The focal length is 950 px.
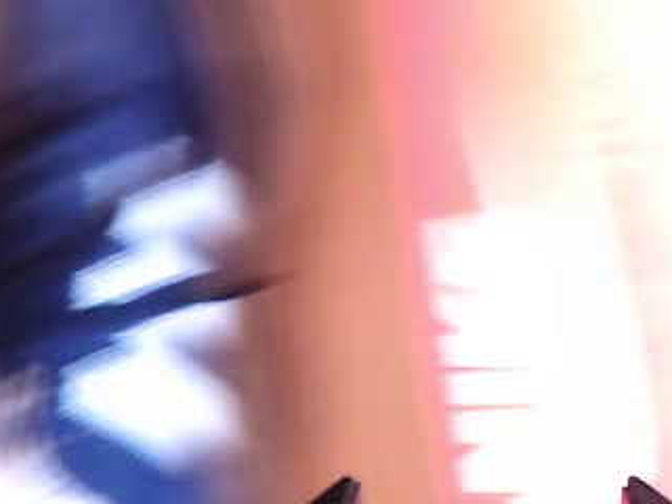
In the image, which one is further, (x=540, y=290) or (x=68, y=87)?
(x=68, y=87)

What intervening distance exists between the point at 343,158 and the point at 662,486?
0.454 feet

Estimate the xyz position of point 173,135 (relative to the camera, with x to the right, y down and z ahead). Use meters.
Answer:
(-0.050, -0.036, 0.313)

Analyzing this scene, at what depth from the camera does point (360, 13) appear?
0.288 metres

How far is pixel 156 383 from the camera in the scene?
32.9cm

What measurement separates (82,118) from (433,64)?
0.118 meters

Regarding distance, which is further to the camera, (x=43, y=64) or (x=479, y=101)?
(x=43, y=64)

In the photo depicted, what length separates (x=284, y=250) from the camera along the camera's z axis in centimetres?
32.0

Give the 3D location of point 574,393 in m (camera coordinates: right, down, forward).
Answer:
(0.069, 0.041, 0.271)

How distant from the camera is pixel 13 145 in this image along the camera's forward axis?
33.7cm

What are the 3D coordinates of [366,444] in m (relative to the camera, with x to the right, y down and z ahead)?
(0.010, 0.064, 0.318)

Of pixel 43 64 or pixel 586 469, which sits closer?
pixel 586 469

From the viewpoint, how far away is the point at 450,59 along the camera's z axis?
0.274 m

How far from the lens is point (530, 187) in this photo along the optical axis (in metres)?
0.267

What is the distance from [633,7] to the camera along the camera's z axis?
0.793ft

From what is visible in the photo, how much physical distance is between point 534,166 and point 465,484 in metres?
0.105

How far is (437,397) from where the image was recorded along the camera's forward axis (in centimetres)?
29.9

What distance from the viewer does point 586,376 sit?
0.878 feet

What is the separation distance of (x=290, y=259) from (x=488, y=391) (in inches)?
3.15

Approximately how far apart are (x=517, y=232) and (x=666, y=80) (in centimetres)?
6.0

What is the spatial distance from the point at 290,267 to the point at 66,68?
0.310ft
